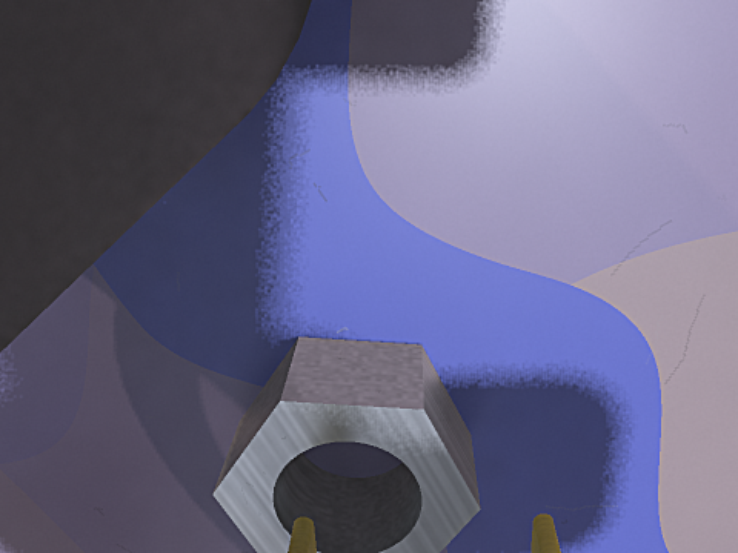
From the viewpoint of this photo, the nut located at (354,407) is 10.9 cm away.
Going straight from the nut located at (354,407) to the point at (53,541) covers 8.4 cm.
Looking at the point at (612,160) and the point at (675,463), the one further back is the point at (675,463).
The z-distance from the camera to the point at (203,198) is 11.8 cm.
In camera coordinates, the point at (53,541) has a depth of 15.1 cm.
